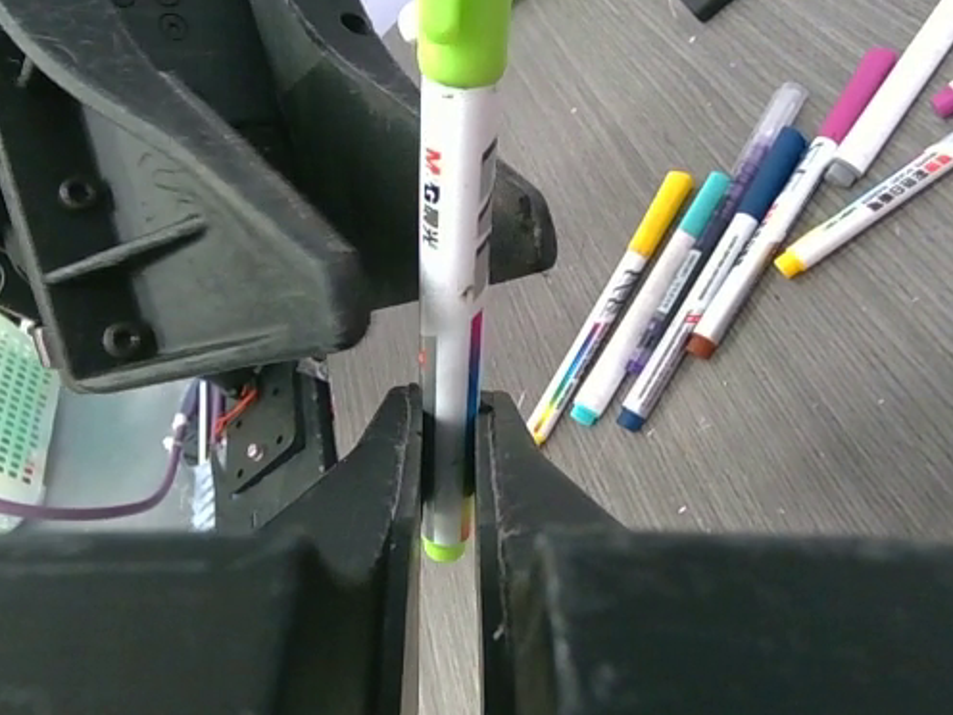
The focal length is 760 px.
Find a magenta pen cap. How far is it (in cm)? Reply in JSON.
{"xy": [877, 64], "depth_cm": 29.4}
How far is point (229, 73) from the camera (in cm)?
17.2
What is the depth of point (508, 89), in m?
0.481
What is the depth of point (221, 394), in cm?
55.5
